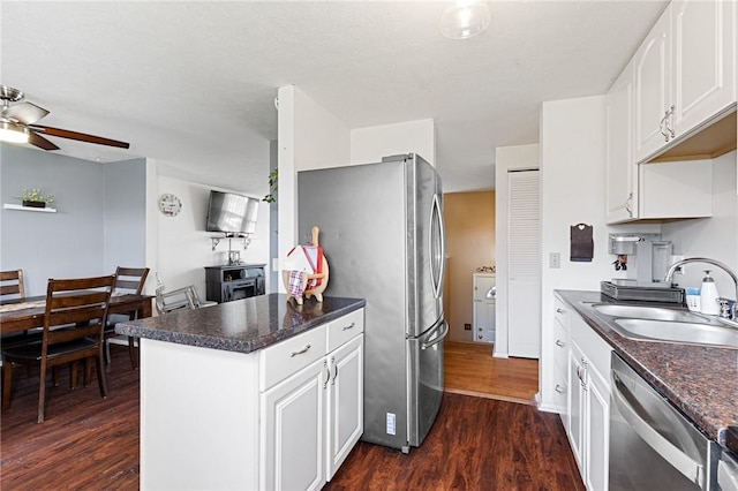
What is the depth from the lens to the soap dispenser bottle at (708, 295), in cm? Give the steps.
Edges: (710, 270), (709, 315)
True size across the view ≈ 20.1 cm
Size in pixels = √((710 − 709)² + (315 − 270)²) = 45 px
Focal length ≈ 340 px
Distance from the camera = focal length × true size ÷ size in pixels = 340 × 20.1 ÷ 45 = 151.9 cm
